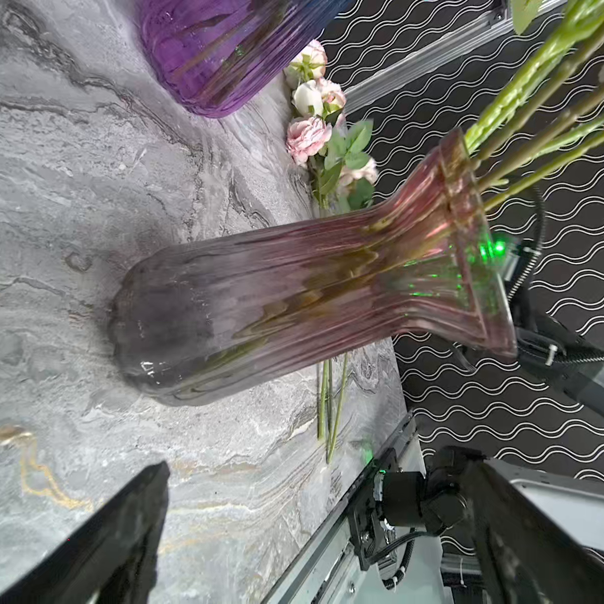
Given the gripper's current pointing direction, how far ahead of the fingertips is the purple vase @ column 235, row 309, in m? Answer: About 0.086m
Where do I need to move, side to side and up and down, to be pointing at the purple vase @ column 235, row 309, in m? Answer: Left 0.044m and up 0.001m
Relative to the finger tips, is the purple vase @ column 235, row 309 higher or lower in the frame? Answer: Higher
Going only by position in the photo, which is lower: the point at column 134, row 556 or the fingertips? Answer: The point at column 134, row 556
